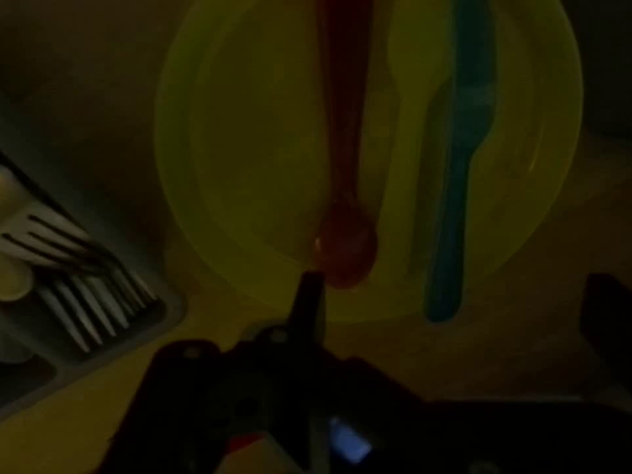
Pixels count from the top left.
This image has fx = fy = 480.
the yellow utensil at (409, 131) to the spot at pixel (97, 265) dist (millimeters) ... 144
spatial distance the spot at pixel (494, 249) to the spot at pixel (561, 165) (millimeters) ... 56
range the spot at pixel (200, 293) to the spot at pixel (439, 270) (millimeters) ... 127
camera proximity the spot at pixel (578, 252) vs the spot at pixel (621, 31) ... spot at pixel (621, 31)
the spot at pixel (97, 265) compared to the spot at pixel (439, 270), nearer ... spot at pixel (97, 265)
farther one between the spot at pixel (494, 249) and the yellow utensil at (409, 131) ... spot at pixel (494, 249)
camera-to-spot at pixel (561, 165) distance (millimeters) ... 225
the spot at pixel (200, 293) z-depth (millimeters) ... 261
